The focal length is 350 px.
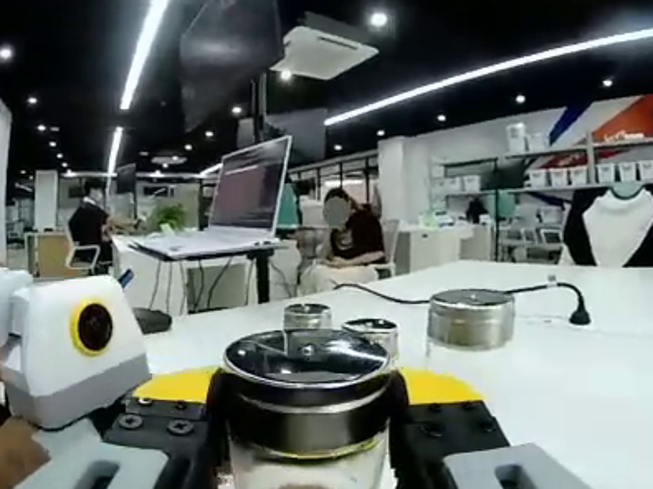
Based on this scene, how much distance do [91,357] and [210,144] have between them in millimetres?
5803

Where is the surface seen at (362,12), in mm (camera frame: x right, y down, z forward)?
(386, -2241, 2842)

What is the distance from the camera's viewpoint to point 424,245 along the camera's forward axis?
3560 millimetres

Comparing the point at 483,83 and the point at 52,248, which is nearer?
the point at 52,248

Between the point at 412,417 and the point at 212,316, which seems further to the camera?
the point at 212,316

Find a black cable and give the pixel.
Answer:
[581, 314]

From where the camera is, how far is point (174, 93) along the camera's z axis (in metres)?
4.274

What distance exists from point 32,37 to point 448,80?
481.6cm

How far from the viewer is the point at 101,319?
0.448 feet

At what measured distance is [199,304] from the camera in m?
2.036

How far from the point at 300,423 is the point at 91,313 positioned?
11.0cm

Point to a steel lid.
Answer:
[308, 377]

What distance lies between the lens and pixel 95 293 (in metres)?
0.136

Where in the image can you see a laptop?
(248,189)

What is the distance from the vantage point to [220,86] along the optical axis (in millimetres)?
818

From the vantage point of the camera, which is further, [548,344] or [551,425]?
[548,344]

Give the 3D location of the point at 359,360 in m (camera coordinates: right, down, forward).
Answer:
(0.011, 0.037, 0.106)

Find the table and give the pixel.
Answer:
(643, 380)

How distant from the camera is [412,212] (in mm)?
5895

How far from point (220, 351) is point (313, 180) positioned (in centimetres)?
554.7

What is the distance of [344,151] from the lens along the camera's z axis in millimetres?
6120
